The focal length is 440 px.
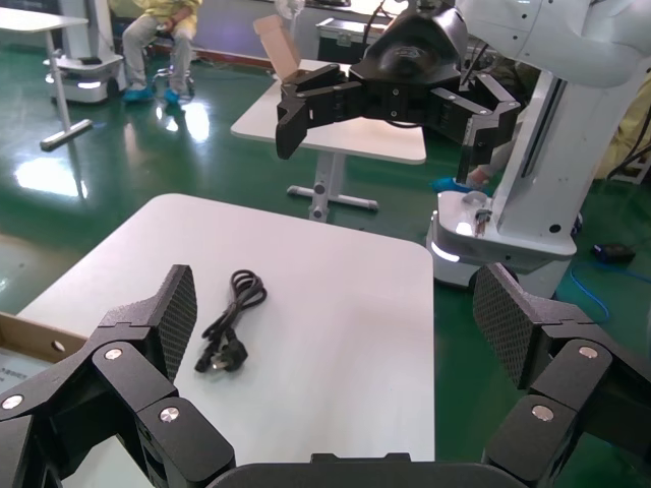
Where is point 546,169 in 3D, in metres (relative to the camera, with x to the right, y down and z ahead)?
(0.739, -0.250, 1.519)

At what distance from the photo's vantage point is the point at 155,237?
79.4 cm

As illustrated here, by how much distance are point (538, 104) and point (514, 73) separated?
1468mm

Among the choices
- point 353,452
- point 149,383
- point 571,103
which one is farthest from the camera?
point 571,103

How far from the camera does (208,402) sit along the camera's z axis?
0.52 metres

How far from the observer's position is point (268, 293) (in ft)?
2.31

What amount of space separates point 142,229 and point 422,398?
1.879 ft

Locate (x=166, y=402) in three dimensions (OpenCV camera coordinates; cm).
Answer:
(-3.3, 3.2, 8.8)

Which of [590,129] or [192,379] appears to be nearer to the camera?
[192,379]

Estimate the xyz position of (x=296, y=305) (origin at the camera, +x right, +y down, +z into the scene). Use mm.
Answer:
(-47, 97, 692)

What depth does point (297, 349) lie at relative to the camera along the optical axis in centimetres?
61.4

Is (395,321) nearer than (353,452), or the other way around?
(353,452)

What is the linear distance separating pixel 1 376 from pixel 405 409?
1.612 feet

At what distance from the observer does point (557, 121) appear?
143.4 cm

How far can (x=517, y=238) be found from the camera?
5.444 ft

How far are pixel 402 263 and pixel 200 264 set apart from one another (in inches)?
14.19

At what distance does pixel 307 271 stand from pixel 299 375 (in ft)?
0.74

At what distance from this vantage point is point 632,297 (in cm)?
193.6

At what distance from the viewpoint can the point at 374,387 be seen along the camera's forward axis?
1.894 feet

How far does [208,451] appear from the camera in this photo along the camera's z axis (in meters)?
0.08

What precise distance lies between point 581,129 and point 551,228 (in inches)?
14.36

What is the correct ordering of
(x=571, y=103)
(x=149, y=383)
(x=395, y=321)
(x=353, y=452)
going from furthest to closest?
(x=571, y=103)
(x=395, y=321)
(x=353, y=452)
(x=149, y=383)

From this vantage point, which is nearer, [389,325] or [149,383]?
[149,383]
